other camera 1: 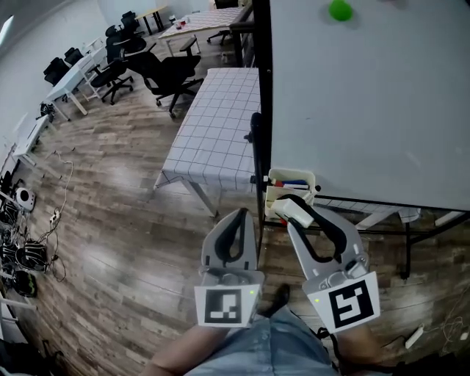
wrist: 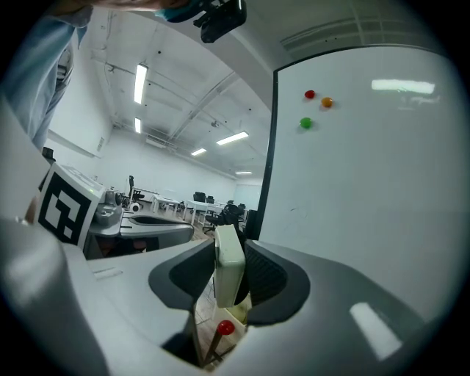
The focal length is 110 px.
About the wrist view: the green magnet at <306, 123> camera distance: 0.21 meters.
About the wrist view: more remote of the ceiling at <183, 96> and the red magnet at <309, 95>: The ceiling.
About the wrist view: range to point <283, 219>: 0.22 meters.
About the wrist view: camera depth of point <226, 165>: 5.56 meters.
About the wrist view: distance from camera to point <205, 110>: 2.79 meters.
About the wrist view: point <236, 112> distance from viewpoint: 2.74 meters.
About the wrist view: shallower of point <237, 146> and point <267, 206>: Point <267, 206>.
